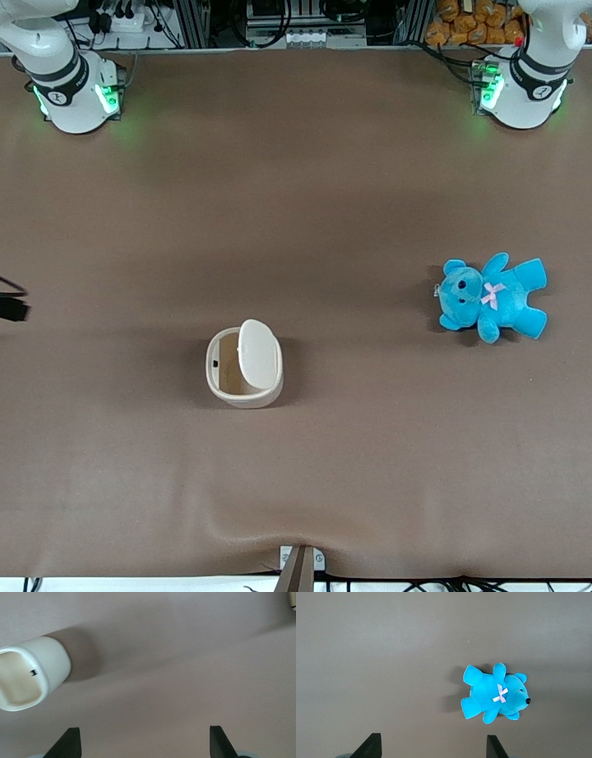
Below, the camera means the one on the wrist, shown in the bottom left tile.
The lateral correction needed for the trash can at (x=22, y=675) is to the left.
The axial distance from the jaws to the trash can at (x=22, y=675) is 31cm.
